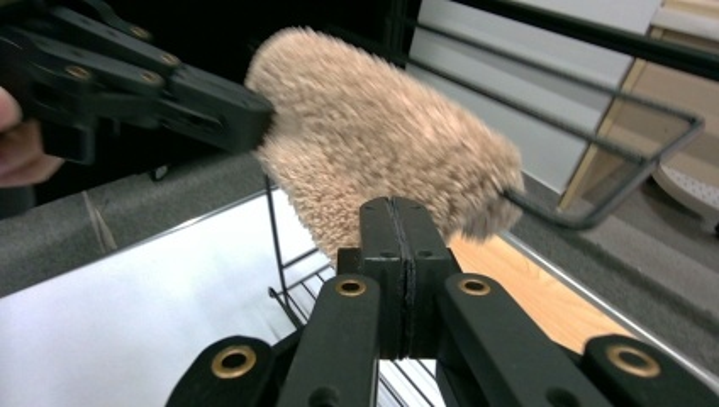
[request] Range to the point at (619,212)?
[reply] 143.4 cm
[request] Range to the beige terry towel at pixel (373,144)?
[reply] 14.4 cm
[request] Range to the point at (572,189)?
[reply] 135.7 cm
